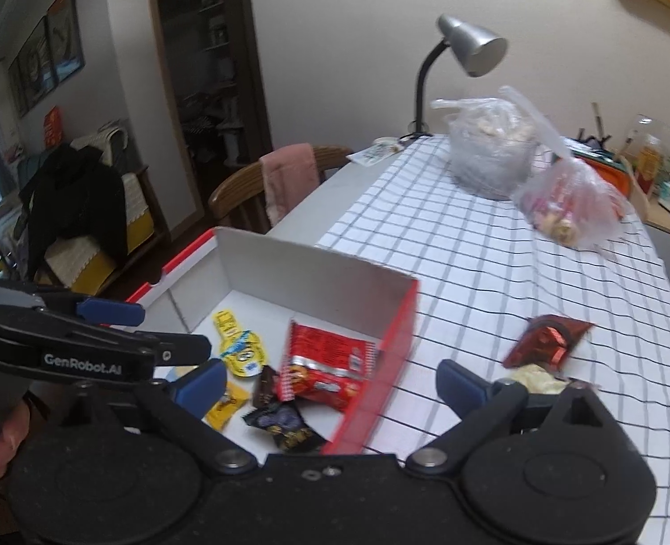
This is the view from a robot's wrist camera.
From the camera's point of view, is the yellow minion pack @ (x=239, y=348) or the red-brown foil pack @ (x=547, y=340) farther away? Format: JSON
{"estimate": "yellow minion pack"}
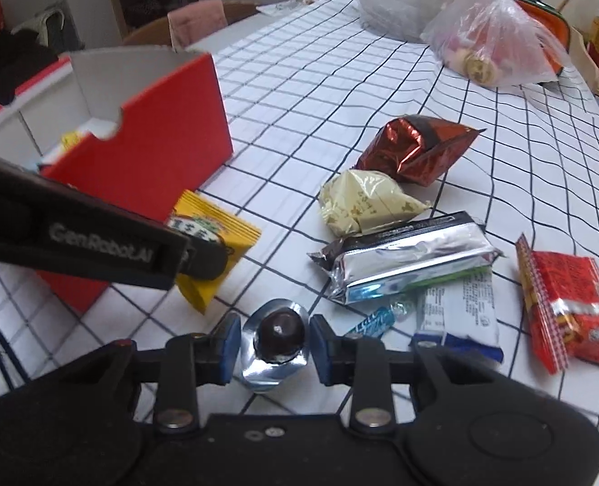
From the camera's point of view, is the foil-wrapped chocolate ball @ (x=279, y=335) or the silver bar @ (x=410, y=256) farther away? Format: JSON
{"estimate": "silver bar"}
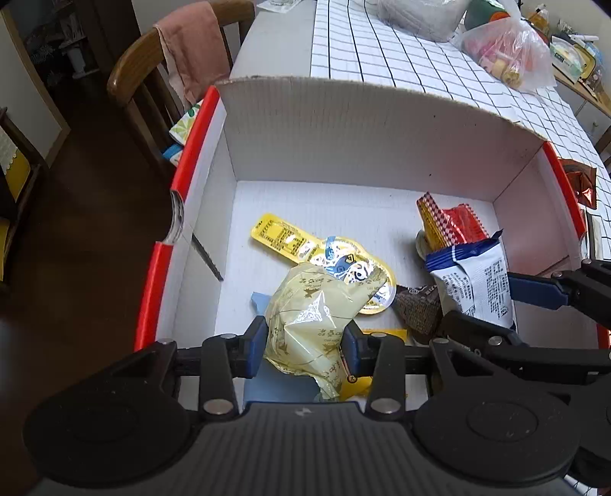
From the camera's point of view, is the yellow pouch @ (x=317, y=316) or point (x=212, y=316) farther away? Format: JSON
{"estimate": "point (x=212, y=316)"}
